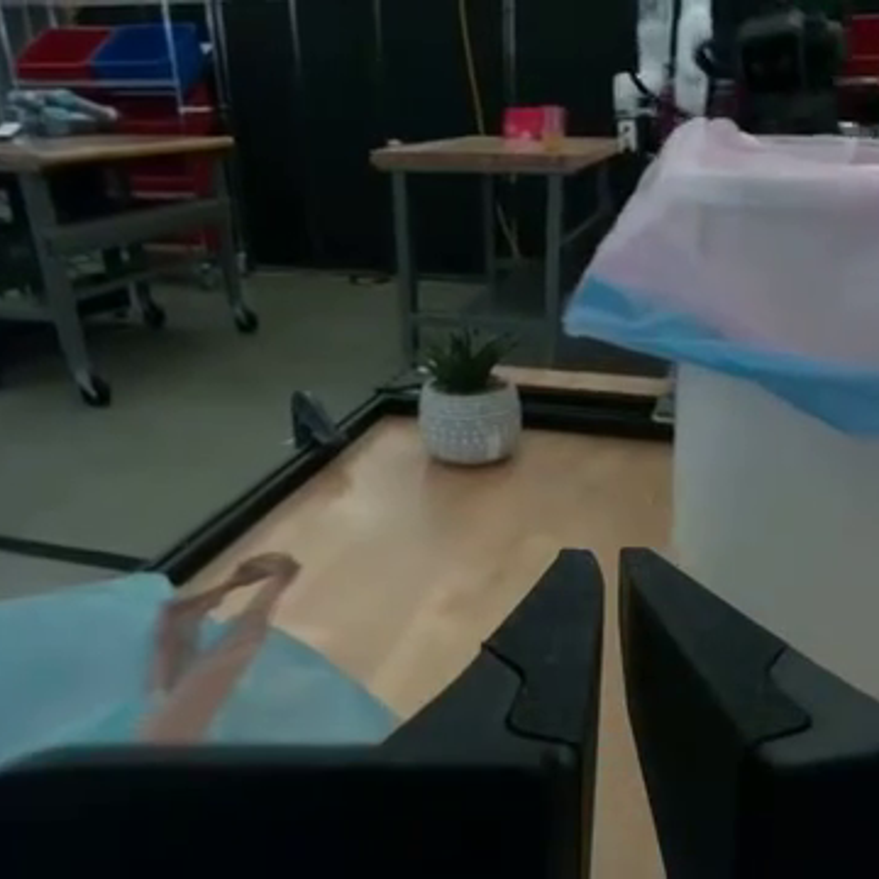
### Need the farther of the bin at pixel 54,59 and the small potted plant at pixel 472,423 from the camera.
the bin

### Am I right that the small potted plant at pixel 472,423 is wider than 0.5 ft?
no

